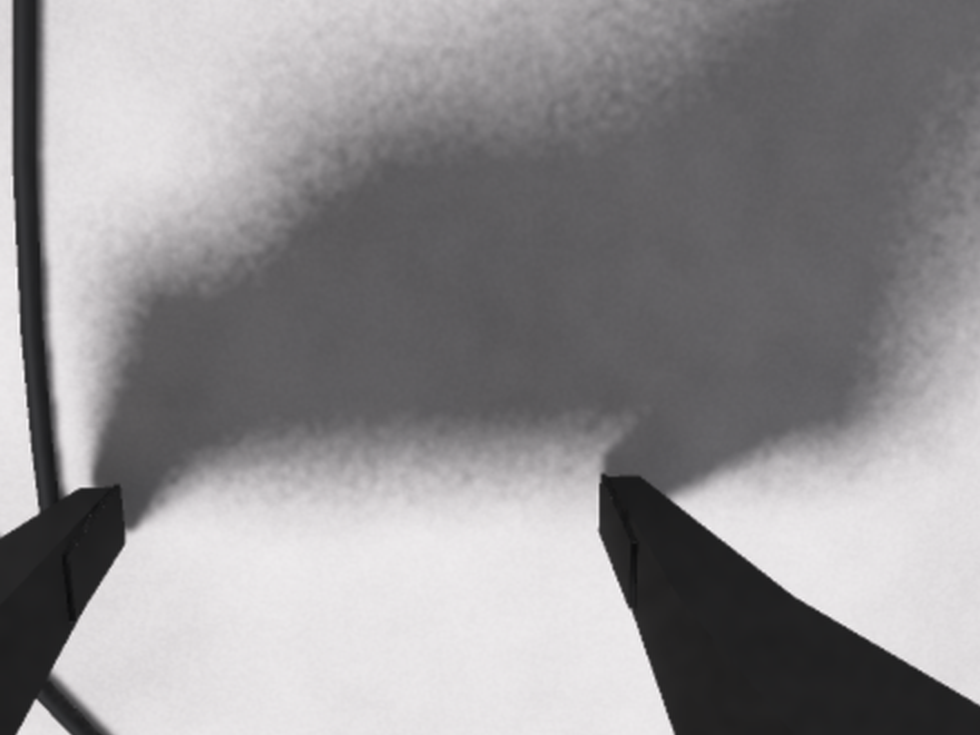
<question>what in-plane offset gets the end effector aligned with the point at x=883, y=622 in the wrist cam view
Answer in a sentence.</question>
<answer>Shift it 3.3 in right and 0.9 in down.</answer>
<question>Distance from the jaw tips to the point at x=883, y=622 along the approach axis? Tell me briefly.</question>
<answer>Roughly 0.2 in ahead of the tips.</answer>
